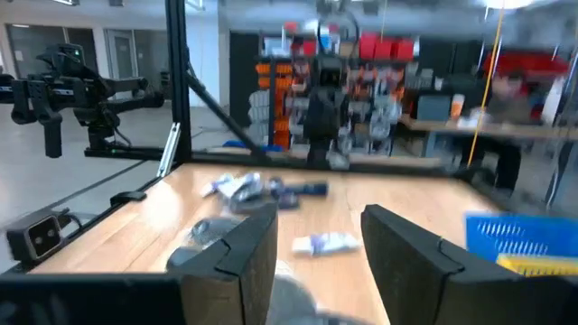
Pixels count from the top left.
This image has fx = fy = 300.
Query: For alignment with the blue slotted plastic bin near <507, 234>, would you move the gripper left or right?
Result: From what I can see, right.
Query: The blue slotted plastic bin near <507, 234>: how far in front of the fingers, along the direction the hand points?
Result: Still 268 mm.
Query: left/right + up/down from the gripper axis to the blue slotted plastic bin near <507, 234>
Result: Move the gripper 307 mm right and 190 mm down.
